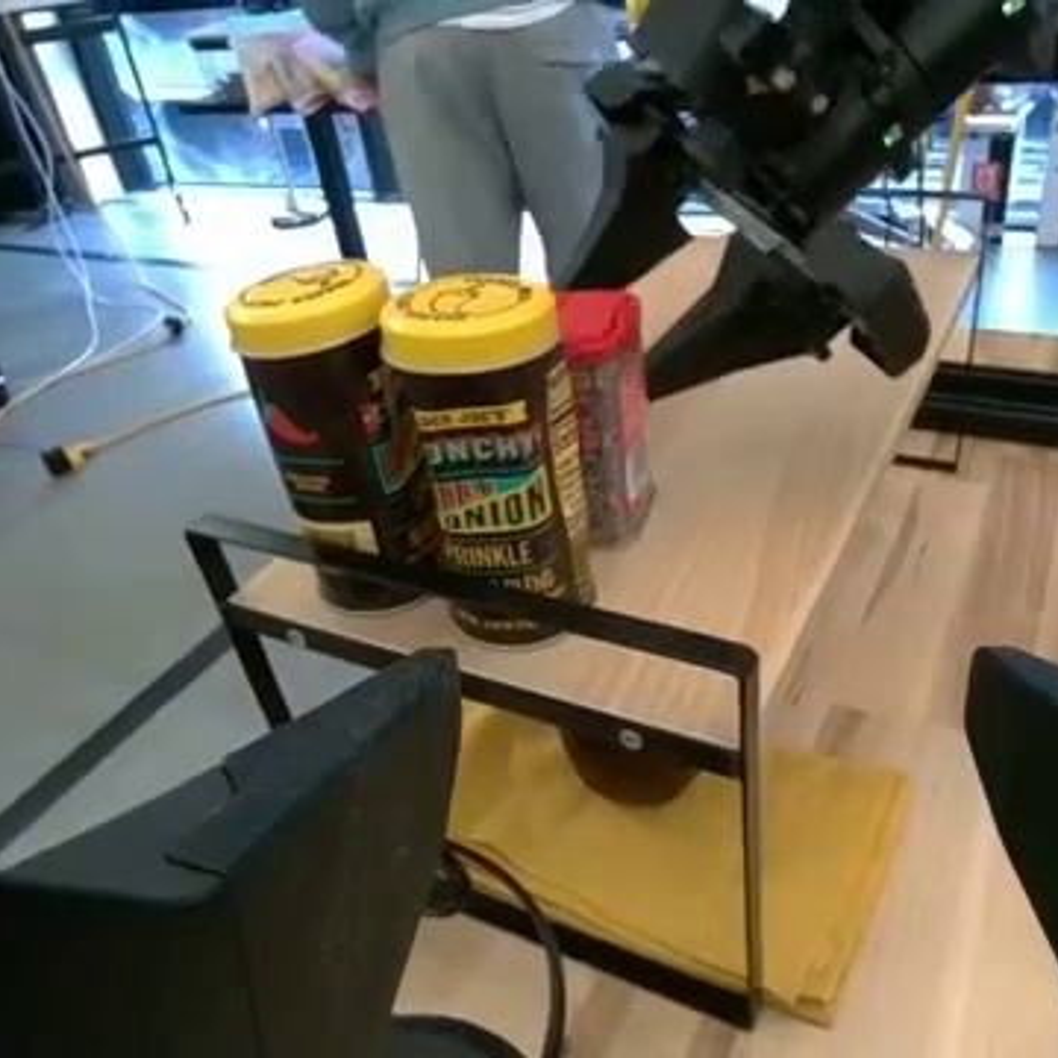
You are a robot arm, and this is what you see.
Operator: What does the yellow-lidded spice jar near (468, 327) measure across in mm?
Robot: 44 mm.
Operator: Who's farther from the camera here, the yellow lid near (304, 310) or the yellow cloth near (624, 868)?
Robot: The yellow cloth.
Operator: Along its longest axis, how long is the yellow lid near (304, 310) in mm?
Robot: 45 mm.
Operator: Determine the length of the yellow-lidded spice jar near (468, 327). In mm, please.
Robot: 94 mm.
